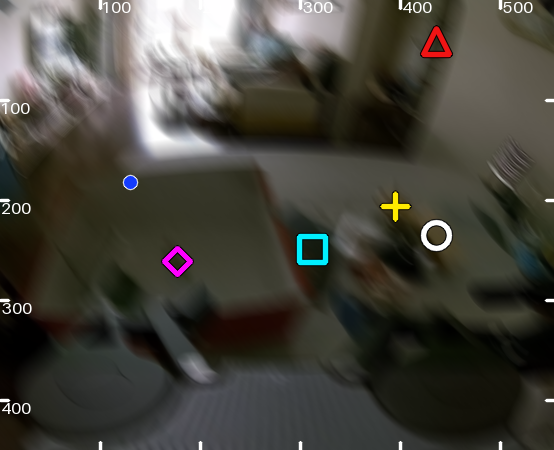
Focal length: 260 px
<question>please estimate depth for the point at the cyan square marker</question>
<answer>I'd estimate 413 millimetres.</answer>
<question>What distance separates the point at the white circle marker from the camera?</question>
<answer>That's 408 millimetres.</answer>
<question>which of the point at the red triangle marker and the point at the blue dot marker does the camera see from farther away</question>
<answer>The point at the red triangle marker is farther.</answer>
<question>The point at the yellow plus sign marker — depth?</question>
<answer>456 millimetres or so.</answer>
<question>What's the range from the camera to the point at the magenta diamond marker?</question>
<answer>About 346 millimetres from the camera.</answer>
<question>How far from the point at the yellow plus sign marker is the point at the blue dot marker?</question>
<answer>It's about 453 millimetres.</answer>
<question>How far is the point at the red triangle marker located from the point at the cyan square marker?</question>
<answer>My estimate is 3175 millimetres.</answer>
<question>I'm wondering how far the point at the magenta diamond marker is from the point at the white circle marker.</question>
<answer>The distance is about 437 millimetres.</answer>
